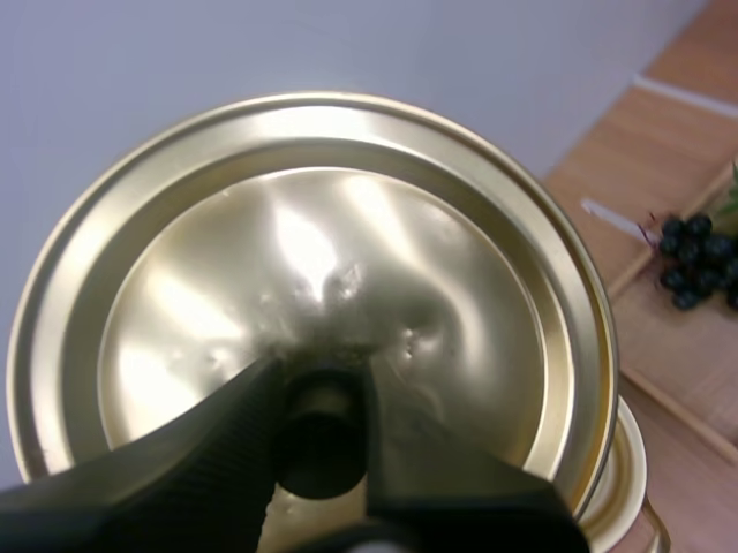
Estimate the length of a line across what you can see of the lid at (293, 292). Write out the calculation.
True size ≈ 17.2 cm
Opposite edges: (32, 275), (609, 313)
Size in pixels = √((609 - 32)² + (313 - 275)²) = 578 px
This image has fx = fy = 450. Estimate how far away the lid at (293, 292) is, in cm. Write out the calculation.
Distance from the camera = focal length · true size / size in pixels = 450 · 17.2 / 578 = 13.4 cm
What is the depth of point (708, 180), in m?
0.465
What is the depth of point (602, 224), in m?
0.497
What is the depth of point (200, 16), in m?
0.229
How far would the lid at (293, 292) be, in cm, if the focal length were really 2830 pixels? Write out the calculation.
Distance from the camera = focal length · true size / size in pixels = 2830 · 17.2 / 578 = 84.2 cm
